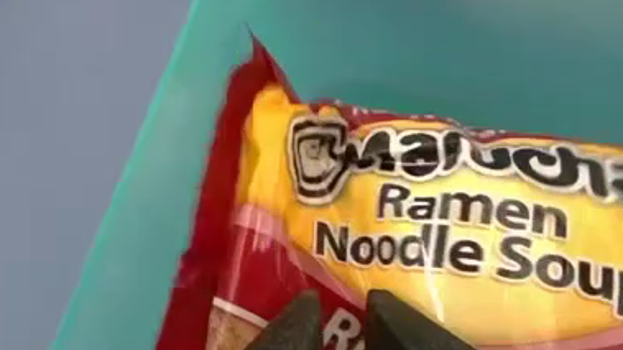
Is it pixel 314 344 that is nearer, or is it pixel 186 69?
pixel 314 344

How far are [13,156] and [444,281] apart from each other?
0.139 meters

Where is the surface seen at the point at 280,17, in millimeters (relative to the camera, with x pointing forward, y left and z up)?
(177, 10, 51)

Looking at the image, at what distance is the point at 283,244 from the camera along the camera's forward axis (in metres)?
0.105

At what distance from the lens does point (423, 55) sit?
0.170 meters

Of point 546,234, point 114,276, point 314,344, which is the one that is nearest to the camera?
point 314,344

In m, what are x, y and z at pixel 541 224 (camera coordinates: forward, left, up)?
(0.101, -0.043, -0.009)

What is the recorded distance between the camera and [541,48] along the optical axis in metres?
0.169

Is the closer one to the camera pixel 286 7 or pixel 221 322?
pixel 221 322

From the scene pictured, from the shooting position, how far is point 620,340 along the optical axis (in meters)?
0.094

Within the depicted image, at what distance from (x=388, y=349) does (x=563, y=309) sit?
0.113 ft

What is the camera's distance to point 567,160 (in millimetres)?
107

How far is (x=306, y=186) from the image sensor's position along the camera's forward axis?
0.111 metres

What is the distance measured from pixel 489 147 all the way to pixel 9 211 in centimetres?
13.9

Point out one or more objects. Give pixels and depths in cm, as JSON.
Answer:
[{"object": "red-and-yellow noodle packet", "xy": [489, 275], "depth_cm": 9.8}]

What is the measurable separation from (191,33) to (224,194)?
0.260 ft

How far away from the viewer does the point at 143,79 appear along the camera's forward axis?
17.3cm

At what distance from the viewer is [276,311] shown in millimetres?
99
